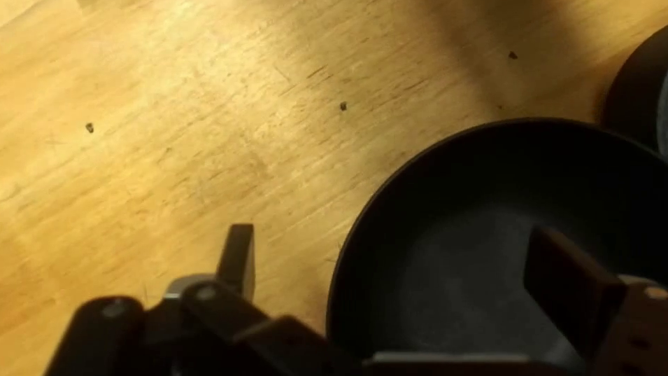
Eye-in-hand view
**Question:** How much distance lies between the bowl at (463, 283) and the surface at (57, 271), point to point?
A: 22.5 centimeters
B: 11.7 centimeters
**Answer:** A: 22.5 centimeters

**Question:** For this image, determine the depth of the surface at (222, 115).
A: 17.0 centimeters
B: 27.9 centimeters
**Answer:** B: 27.9 centimeters

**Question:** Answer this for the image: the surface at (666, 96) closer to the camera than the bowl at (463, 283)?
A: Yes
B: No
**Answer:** A: Yes

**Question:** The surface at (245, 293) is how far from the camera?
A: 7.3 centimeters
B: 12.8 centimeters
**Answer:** B: 12.8 centimeters

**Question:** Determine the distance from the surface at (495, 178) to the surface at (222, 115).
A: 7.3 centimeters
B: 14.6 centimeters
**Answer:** B: 14.6 centimeters

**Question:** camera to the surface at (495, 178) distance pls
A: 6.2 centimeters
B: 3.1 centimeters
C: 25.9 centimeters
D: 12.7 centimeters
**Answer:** C: 25.9 centimeters

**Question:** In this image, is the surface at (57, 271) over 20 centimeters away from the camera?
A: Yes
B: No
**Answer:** A: Yes

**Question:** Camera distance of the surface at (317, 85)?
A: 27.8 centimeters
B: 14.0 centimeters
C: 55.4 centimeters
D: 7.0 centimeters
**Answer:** A: 27.8 centimeters

